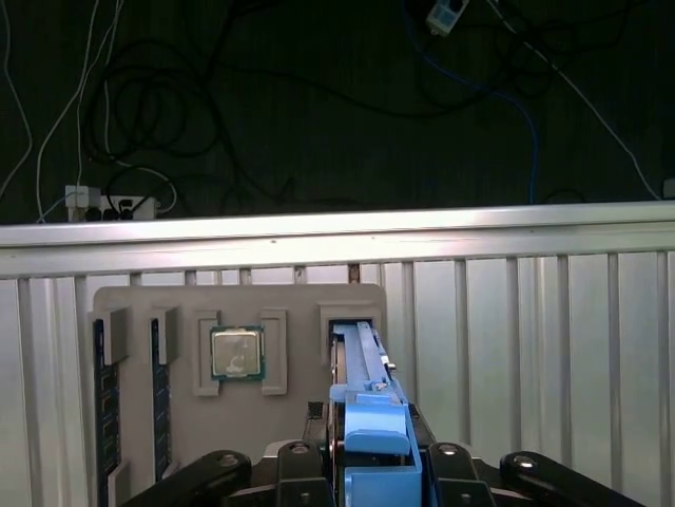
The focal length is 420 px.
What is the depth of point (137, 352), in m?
0.295
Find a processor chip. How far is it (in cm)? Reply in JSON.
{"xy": [235, 345], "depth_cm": 28.7}
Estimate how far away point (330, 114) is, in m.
1.136
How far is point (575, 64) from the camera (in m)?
1.166
